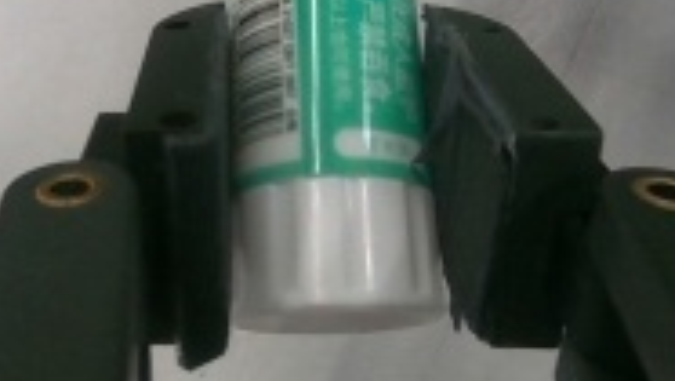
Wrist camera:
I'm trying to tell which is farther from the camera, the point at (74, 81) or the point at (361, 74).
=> point at (74, 81)
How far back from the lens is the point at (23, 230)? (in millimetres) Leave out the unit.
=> 61
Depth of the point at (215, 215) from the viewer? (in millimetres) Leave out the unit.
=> 71
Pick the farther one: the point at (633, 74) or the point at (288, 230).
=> point at (633, 74)
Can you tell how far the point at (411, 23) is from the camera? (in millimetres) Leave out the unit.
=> 91
